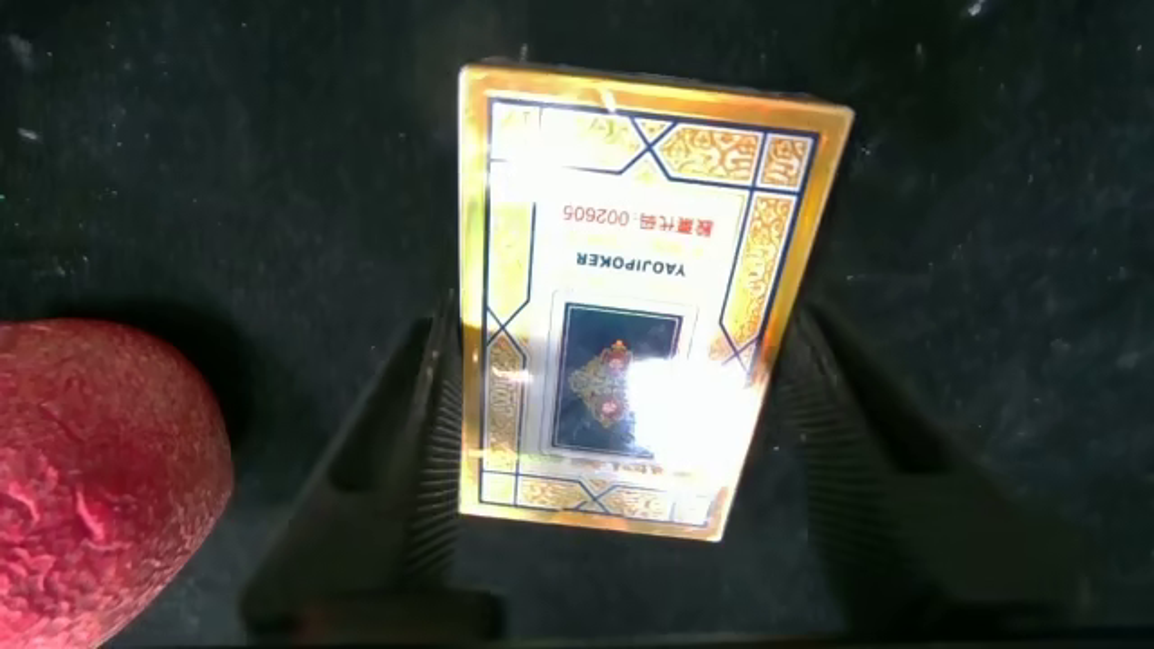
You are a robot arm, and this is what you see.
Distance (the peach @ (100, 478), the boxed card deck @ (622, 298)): 4 inches
